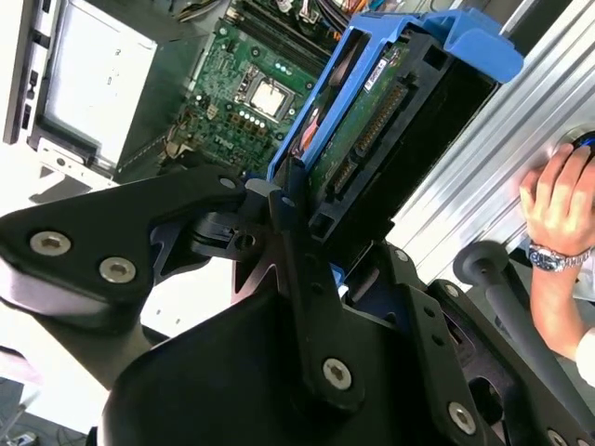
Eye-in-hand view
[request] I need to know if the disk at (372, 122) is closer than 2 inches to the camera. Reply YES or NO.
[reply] NO
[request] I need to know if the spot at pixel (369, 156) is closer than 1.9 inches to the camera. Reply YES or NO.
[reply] NO
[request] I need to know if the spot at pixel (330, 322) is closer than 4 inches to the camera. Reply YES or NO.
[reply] YES
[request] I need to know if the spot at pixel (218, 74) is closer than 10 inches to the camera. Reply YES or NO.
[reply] NO
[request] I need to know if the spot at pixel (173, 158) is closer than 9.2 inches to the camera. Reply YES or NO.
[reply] NO
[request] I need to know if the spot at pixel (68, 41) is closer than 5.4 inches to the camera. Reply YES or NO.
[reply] NO
